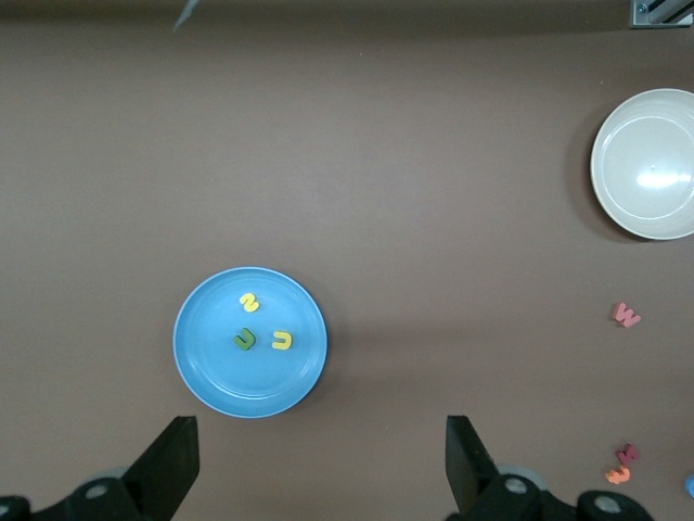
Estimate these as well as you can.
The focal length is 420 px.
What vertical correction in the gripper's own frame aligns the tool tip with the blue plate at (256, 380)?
Down 126 millimetres.
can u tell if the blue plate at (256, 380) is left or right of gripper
Left.
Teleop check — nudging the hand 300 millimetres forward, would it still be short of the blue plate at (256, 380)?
Yes.
